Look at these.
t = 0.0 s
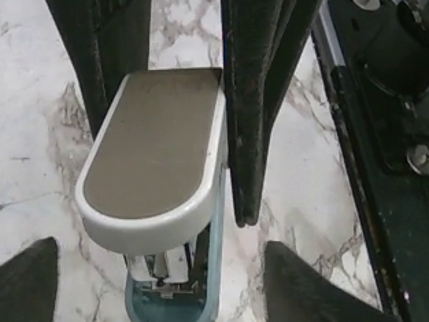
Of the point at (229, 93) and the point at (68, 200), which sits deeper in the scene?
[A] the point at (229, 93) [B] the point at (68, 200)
[B] the point at (68, 200)
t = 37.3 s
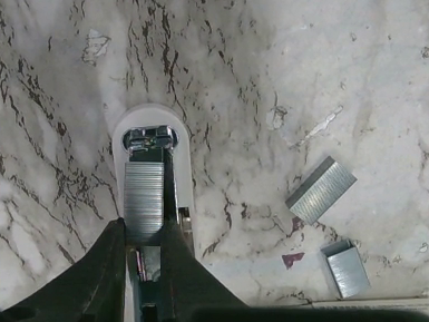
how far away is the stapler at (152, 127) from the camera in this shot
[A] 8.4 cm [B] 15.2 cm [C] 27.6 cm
[B] 15.2 cm
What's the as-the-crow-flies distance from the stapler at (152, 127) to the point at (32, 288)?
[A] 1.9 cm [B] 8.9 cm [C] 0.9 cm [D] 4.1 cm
[B] 8.9 cm
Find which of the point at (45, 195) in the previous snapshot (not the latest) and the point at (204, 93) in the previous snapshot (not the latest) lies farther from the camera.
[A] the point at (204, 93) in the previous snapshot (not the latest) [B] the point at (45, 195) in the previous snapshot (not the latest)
[B] the point at (45, 195) in the previous snapshot (not the latest)
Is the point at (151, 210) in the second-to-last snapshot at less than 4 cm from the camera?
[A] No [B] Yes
[A] No
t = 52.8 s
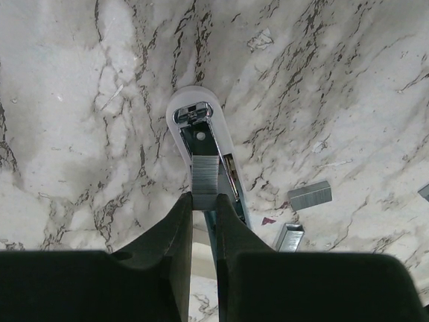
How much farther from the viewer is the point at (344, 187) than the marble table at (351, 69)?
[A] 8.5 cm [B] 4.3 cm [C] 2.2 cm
[B] 4.3 cm
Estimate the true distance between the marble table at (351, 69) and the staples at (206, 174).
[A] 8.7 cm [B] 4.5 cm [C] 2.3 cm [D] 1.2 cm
[A] 8.7 cm
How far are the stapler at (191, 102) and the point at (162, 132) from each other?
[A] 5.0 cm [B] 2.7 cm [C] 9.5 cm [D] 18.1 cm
[B] 2.7 cm
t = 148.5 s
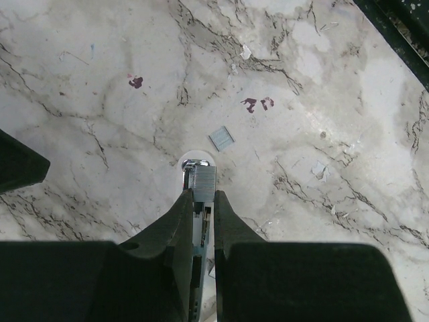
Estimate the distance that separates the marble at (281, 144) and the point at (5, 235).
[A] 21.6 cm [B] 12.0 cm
[A] 21.6 cm
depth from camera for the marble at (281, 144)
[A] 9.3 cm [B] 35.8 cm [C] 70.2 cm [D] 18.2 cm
[D] 18.2 cm
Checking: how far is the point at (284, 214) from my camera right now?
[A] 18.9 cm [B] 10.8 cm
[A] 18.9 cm
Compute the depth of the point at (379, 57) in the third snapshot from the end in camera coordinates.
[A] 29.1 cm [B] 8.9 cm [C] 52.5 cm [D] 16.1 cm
[D] 16.1 cm
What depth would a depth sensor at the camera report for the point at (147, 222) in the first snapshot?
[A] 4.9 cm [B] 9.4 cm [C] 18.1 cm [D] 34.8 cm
[B] 9.4 cm
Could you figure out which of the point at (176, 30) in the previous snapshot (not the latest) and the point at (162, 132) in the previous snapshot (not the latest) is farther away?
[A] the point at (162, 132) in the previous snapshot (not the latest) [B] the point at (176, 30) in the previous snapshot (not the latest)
[A] the point at (162, 132) in the previous snapshot (not the latest)
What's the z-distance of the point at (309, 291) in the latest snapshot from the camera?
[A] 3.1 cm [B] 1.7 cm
[A] 3.1 cm
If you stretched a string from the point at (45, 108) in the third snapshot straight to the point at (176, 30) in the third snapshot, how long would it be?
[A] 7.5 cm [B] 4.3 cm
[A] 7.5 cm
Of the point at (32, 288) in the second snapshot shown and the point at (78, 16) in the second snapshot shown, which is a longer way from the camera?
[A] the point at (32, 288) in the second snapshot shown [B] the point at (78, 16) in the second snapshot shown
[A] the point at (32, 288) in the second snapshot shown
